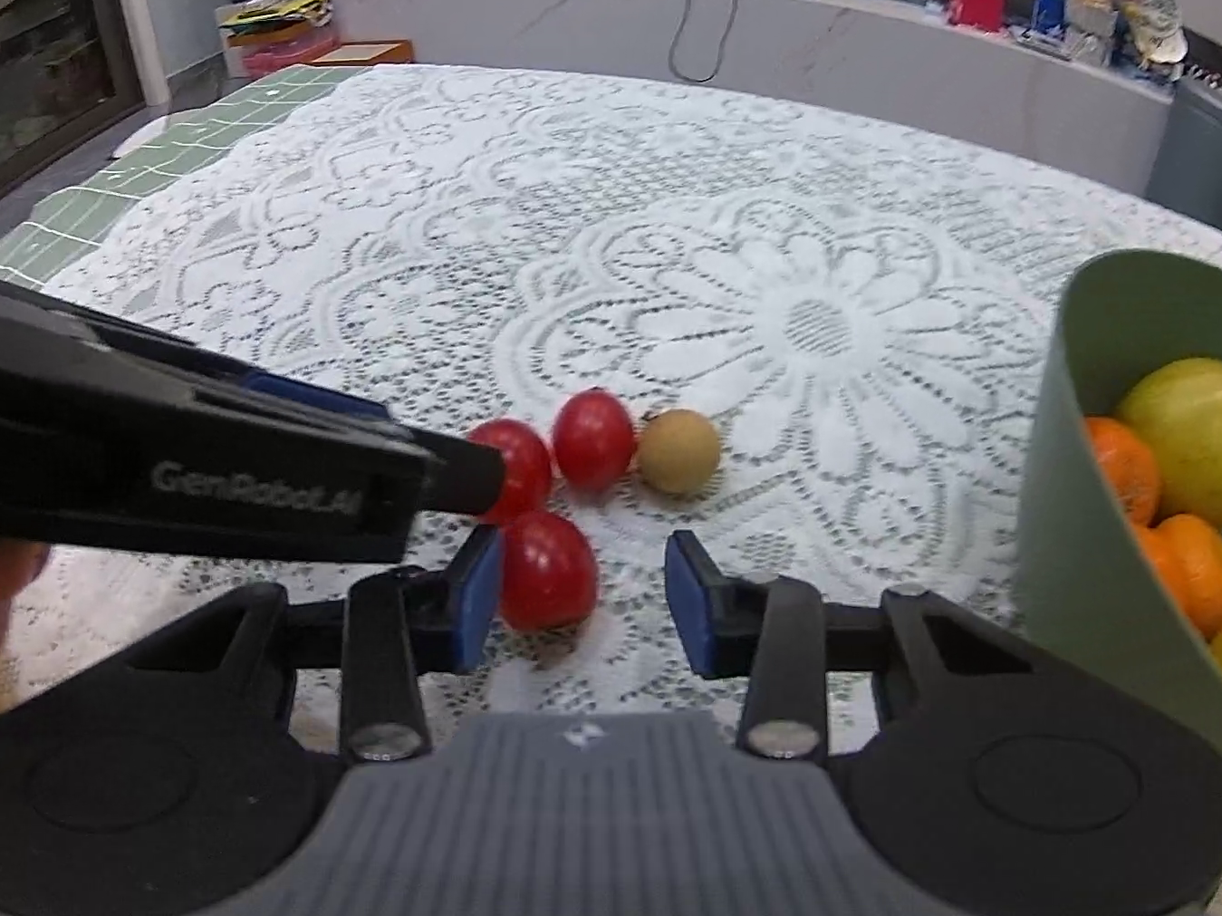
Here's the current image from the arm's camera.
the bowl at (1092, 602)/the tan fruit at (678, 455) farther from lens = the tan fruit
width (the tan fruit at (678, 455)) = 1 inch
